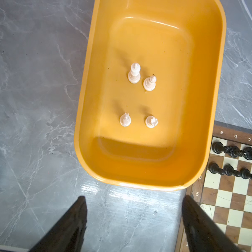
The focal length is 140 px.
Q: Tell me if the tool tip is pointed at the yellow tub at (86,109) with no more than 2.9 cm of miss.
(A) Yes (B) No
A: B
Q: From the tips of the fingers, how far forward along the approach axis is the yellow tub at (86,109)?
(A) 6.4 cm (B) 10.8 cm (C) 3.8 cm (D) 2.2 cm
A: B
